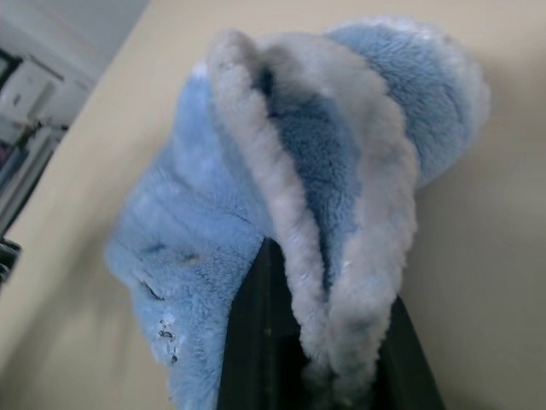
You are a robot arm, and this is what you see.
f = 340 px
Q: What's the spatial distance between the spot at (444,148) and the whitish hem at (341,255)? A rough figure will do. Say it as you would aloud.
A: thirty-eight millimetres
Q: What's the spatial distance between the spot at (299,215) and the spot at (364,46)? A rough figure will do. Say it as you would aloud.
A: forty-five millimetres
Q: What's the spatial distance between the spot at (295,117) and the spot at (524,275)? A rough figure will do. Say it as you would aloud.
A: fifty-nine millimetres
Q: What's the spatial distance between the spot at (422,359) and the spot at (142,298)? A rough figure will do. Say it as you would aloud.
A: seventy-eight millimetres
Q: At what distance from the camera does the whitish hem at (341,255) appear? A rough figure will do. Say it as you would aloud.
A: fifty-nine millimetres
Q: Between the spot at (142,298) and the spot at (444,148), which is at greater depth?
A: the spot at (142,298)
